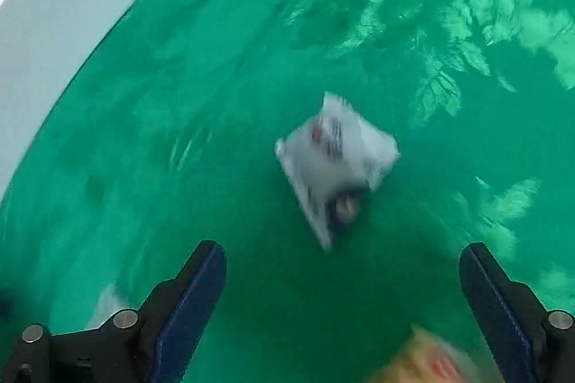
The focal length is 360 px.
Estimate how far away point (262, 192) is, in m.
0.167
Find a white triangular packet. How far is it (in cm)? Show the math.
Position in the image: (333, 160)
Edges: (297, 203), (364, 118)
Size in the image = sqrt((364 - 297)^2 + (203 - 118)^2) = 108 px
Actual size: about 5.2 cm
Distance from the camera = focal length * actual size / size in the image = 360 * 5.2 / 108 = 17.3 cm
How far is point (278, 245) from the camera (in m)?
0.154
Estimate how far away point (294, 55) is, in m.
0.204
